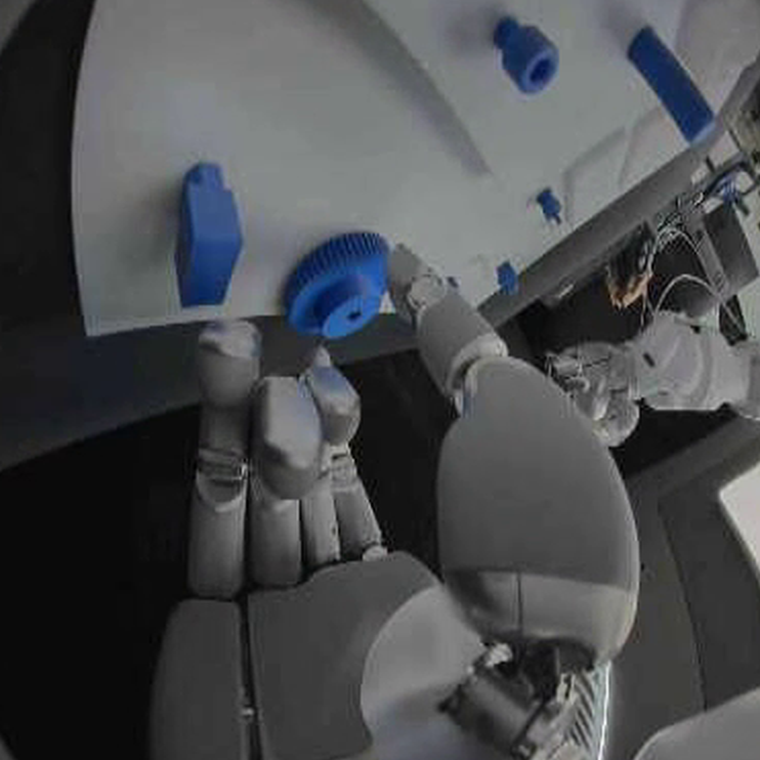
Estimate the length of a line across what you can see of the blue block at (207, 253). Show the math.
Real size ≈ 3.2 cm
Edge pixels: (203, 305), (216, 164)
Size in pixels = √((216 - 203)² + (305 - 164)²) = 142 px
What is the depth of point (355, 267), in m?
0.12
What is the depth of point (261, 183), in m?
0.07
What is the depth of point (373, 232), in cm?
12.2
